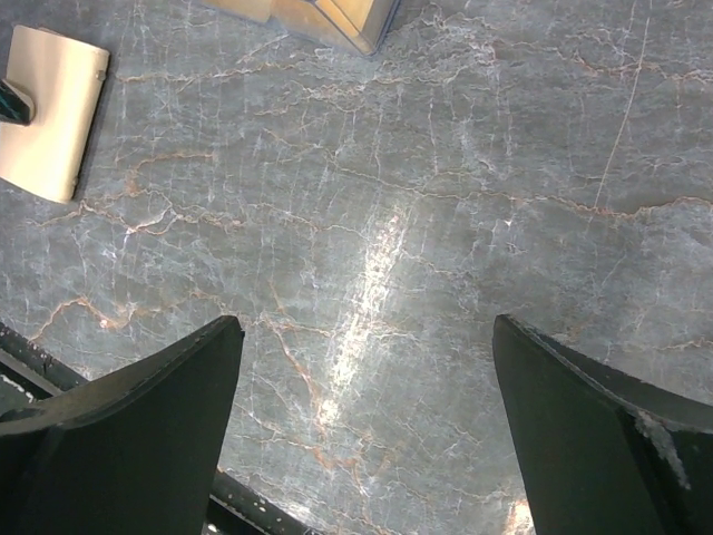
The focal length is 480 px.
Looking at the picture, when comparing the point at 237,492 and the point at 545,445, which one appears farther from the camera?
the point at 237,492

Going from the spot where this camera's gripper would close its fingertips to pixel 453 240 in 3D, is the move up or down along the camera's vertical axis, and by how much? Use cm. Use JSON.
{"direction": "up", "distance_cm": 3.1}

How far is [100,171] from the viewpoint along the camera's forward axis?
32.8 cm

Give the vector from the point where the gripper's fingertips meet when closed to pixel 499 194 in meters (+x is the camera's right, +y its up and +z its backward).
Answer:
(0.064, 0.052, -0.075)

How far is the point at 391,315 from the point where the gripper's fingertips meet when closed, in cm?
9.8

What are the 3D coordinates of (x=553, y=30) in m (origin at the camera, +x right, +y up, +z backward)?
(0.089, 0.107, -0.215)

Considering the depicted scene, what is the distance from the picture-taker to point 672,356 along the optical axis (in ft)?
0.64

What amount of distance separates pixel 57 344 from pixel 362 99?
0.28 metres

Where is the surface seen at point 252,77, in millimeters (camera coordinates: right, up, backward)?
(-60, 109, -279)

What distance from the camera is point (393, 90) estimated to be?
24.5 centimetres

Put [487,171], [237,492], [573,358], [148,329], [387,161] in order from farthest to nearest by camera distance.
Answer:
[148,329] → [237,492] → [387,161] → [487,171] → [573,358]

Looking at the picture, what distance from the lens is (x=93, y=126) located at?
0.33 m

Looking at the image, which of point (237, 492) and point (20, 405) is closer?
point (237, 492)

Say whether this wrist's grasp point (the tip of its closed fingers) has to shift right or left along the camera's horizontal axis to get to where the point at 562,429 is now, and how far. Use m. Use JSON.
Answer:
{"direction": "right", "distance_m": 0.038}

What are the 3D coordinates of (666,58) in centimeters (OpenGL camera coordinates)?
(13.0, 8.8, -19.7)

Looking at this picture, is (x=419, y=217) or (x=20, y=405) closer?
(x=419, y=217)

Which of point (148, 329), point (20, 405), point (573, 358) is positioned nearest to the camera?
point (573, 358)

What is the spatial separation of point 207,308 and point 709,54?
0.912ft

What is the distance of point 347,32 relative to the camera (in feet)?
0.74

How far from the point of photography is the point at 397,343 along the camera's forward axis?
0.24 m

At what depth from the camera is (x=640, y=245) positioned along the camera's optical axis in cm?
20.1

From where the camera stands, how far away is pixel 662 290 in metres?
0.20

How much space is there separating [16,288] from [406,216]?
12.04 inches

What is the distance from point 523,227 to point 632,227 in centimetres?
4.5

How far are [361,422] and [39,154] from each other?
275 mm

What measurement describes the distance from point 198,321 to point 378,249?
0.12m

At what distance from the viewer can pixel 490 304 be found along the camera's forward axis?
0.741 ft
